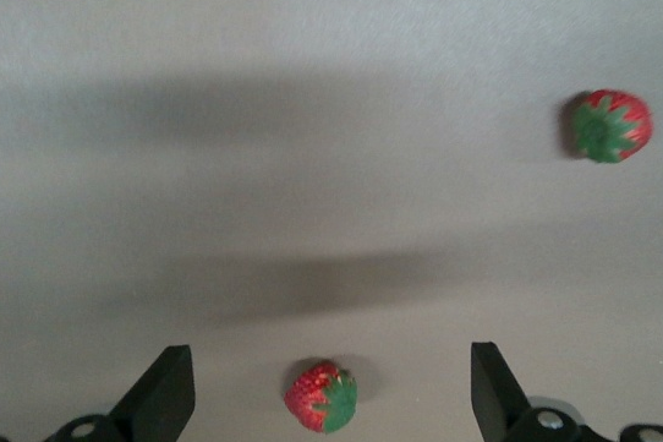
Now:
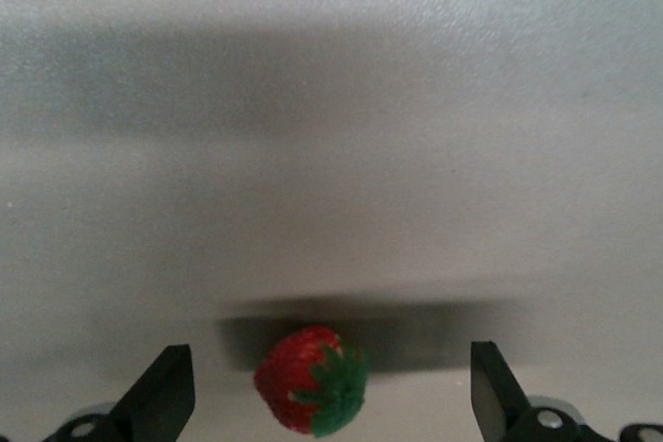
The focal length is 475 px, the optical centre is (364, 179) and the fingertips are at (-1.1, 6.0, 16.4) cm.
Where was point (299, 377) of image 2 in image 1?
[314, 397]
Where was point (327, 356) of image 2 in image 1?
[333, 383]
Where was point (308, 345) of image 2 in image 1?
[319, 376]
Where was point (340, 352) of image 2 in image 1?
[341, 380]
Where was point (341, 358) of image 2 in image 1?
[342, 384]
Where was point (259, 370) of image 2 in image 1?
[291, 393]
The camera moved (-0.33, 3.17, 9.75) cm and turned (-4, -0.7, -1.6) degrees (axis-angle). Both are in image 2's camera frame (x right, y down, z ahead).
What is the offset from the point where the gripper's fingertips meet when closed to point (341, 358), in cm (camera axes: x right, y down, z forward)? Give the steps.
In image 1: (342, 384)
Lens distortion: small, but there's too little parallax to triangulate reliably
Estimated depth ≈ 14.6 cm
Right of the camera = (x − centre x) × depth ÷ focal length = (341 − 364) × 14.6 ÷ 475 = -0.7 cm
Down from the camera = (y − centre y) × depth ÷ focal length = (358 − 179) × 14.6 ÷ 475 = 5.5 cm
Offset = (right, down, depth) − fingertips = (-0.7, 5.5, 14.6) − (-1.1, 6.0, 16.4) = (0.4, -0.5, -1.8) cm
If I closed now, would that point be between the fingertips? yes
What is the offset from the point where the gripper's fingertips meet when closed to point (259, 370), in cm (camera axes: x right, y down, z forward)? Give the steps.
In image 1: (291, 393)
Lens distortion: small
With the camera's turn undone = (291, 393) rotated by (4, 0.7, 1.6) degrees = (294, 352)
Parallax in x = 294 − 259 = 35 px
Pixels from centre = 294 − 364 = -70 px
Depth = (focal length × move right − pixels from centre × move ahead) ÷ parallax = (475 × (-0.33) − (-70) × 9.75) ÷ 35 = (-156.75 − (-682.5)) ÷ 35 = 525.75 ÷ 35 = 15.0 cm
Right of the camera = (x − centre x) × depth ÷ focal length = (259 − 364) × 15.0 ÷ 475 = -3.3 cm
Down from the camera = (y − centre y) × depth ÷ focal length = (370 − 179) × 15.0 ÷ 475 = 6.0 cm
Offset = (right, down, depth) − fingertips = (-3.3, 6.0, 15.0) − (-1.1, 6.0, 16.4) = (-2.2, 0.0, -1.4) cm
If I closed now, would that point be between the fingertips? maybe
